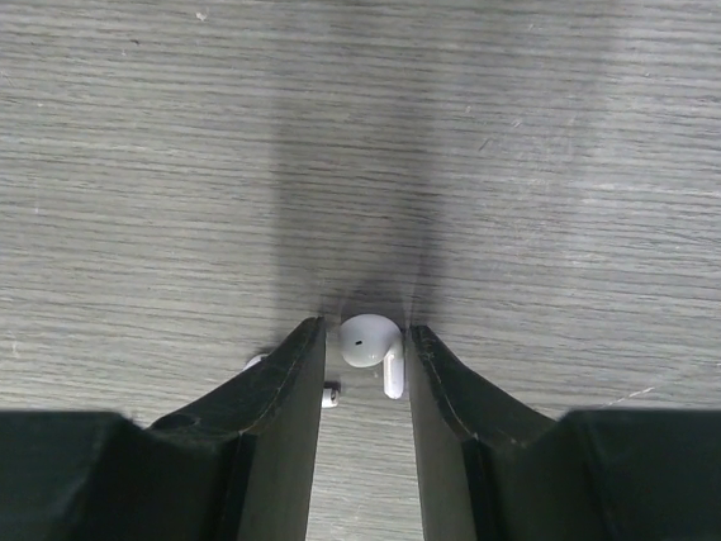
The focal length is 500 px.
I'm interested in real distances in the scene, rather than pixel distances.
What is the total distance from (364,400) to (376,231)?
5.8cm

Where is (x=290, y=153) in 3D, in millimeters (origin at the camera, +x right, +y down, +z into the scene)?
(-18, -31, 132)

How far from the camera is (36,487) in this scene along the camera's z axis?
1.25 inches

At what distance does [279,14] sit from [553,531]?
0.395 feet

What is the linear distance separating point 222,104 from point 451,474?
0.346 ft

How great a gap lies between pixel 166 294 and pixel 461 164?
0.312ft

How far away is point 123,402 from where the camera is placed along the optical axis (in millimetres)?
169

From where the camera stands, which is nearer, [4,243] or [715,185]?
[715,185]

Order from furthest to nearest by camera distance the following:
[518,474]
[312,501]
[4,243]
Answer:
[312,501], [4,243], [518,474]

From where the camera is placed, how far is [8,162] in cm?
14.0

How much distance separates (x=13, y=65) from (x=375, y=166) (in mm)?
97

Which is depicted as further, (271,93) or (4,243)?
(4,243)

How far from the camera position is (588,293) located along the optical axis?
140 millimetres

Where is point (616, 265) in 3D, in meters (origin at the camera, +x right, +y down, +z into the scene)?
(0.072, -0.001, 0.136)

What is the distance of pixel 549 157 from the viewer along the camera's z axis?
0.13 m

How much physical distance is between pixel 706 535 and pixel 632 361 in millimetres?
134

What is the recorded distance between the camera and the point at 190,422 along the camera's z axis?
0.07m

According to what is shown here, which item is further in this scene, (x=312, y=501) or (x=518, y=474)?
(x=312, y=501)

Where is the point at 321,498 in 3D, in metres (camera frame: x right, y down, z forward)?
(-0.014, 0.083, 0.179)

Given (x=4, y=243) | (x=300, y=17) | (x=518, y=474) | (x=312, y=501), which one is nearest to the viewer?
(x=518, y=474)

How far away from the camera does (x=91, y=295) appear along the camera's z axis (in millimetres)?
154

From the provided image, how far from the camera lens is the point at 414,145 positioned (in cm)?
12.9

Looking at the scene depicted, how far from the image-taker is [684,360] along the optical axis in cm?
14.6
